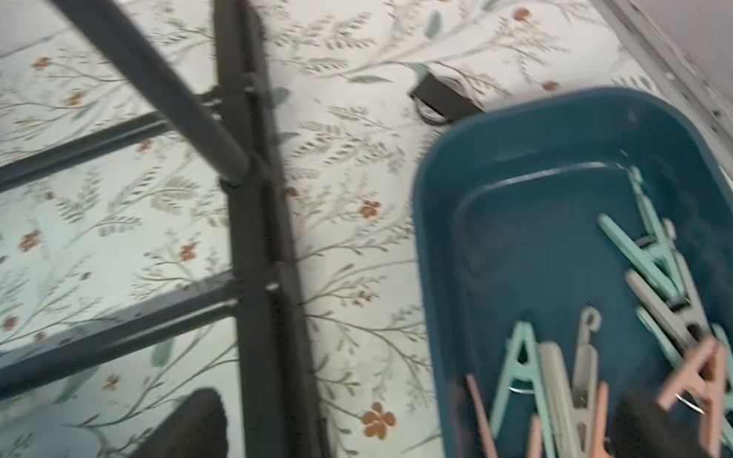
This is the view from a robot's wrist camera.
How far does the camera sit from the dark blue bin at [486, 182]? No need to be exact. Roughly 33cm.
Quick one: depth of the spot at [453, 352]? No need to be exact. Roughly 28cm.
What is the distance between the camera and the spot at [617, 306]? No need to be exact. Roughly 29cm.
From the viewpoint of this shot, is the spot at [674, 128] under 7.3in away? No.
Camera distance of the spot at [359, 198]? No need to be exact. Roughly 37cm.
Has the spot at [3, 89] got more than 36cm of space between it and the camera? Yes.
